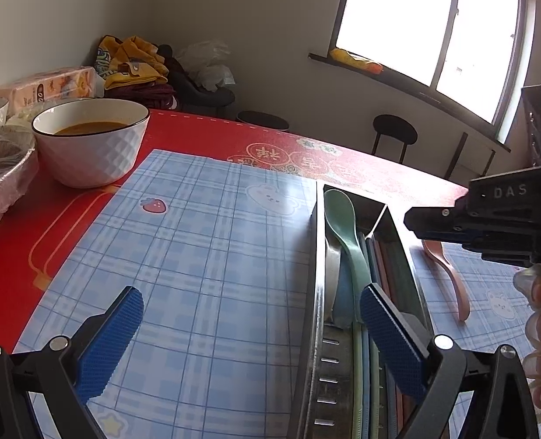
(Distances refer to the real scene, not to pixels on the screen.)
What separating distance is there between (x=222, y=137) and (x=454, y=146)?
1.51 m

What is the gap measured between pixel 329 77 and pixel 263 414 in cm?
128.1

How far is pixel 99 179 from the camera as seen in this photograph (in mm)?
242

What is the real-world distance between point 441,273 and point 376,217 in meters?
0.11

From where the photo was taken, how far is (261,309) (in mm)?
193

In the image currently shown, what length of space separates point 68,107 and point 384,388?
0.46m

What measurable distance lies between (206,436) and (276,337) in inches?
3.35

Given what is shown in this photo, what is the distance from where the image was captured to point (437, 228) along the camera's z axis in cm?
16.0

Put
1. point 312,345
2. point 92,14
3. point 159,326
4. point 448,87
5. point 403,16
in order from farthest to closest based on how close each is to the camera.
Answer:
point 448,87 → point 403,16 → point 92,14 → point 159,326 → point 312,345

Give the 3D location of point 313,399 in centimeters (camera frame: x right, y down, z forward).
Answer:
(2.2, 8.6, 10.8)

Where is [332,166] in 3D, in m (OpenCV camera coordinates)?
(0.111, -0.093, 0.464)

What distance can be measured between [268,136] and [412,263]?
1.247 ft

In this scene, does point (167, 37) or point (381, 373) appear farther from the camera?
point (167, 37)

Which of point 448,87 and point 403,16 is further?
point 448,87

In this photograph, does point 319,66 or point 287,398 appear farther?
point 319,66

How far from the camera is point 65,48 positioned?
46.5 centimetres

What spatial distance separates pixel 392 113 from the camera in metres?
1.21

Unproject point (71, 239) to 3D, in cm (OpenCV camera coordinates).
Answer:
(-17.4, 1.9, 19.0)

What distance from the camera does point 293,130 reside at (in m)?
1.25

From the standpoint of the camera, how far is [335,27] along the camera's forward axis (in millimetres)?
983

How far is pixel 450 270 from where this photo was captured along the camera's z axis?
258 millimetres

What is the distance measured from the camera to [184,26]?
929mm

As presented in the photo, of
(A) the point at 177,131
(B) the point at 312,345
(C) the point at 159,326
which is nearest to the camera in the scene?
(B) the point at 312,345
